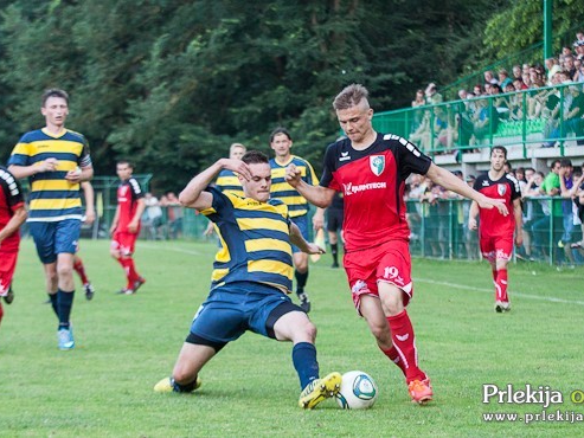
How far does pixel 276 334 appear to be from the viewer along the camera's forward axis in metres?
8.95

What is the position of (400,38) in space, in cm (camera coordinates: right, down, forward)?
(377, -624, 4670)

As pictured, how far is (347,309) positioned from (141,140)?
3198cm

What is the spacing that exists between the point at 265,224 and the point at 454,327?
509cm

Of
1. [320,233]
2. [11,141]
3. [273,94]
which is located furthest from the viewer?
[11,141]

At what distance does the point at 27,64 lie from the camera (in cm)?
5100

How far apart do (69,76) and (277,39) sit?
9.69 meters

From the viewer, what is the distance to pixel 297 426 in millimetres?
7821

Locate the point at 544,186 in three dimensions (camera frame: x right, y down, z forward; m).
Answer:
(4.47, -0.58, 23.97)

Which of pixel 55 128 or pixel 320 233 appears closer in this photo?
pixel 55 128

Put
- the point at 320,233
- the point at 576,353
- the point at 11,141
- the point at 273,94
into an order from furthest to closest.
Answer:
the point at 11,141
the point at 273,94
the point at 320,233
the point at 576,353

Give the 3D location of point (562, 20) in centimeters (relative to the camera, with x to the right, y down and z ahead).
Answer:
(632, -464, 3164)

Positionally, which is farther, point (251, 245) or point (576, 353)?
point (576, 353)

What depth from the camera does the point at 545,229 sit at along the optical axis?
2358 cm

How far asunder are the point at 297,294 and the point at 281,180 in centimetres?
197

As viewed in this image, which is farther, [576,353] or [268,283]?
[576,353]

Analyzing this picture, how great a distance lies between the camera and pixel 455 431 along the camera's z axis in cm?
755

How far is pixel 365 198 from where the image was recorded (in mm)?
9107

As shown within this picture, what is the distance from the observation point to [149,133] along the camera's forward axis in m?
47.5

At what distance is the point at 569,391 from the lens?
29.3 ft

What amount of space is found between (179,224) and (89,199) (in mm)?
32526

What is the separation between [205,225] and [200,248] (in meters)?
5.69

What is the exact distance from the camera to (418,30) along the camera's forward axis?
46953mm
